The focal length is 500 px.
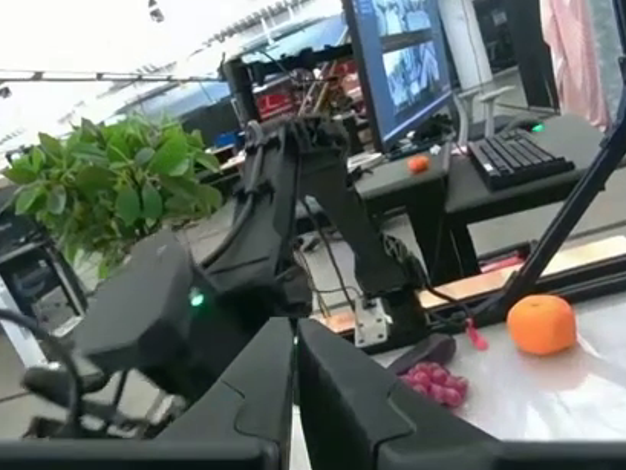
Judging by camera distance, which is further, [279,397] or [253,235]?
[253,235]

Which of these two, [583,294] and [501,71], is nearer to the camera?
[583,294]

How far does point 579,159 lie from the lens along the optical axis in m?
1.03

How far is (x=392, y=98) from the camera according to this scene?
1040 mm

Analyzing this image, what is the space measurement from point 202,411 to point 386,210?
1038 mm

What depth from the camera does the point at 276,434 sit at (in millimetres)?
60

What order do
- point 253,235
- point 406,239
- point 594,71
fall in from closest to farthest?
point 253,235 → point 406,239 → point 594,71

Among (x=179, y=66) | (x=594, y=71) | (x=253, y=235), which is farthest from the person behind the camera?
(x=179, y=66)

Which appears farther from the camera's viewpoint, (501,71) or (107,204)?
(501,71)

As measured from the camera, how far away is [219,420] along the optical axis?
0.203 ft

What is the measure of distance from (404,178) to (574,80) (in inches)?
135.24

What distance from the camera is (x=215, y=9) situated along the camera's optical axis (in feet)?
14.57

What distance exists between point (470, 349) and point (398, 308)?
0.12 meters

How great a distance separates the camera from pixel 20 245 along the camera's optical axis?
3.72m

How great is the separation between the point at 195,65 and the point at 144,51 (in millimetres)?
466

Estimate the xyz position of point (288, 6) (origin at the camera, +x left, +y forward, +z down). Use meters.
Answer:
(0.240, 4.652, -2.106)

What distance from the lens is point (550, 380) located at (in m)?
0.58

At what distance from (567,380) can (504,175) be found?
22.59 inches

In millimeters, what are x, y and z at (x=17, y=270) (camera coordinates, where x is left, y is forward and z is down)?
(2372, 3703, 280)

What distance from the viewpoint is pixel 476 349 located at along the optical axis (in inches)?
26.59

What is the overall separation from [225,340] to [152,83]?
465.4cm

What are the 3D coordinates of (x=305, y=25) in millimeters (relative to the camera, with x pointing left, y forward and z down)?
(86, 4654, -1930)

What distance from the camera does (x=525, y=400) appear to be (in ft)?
1.83
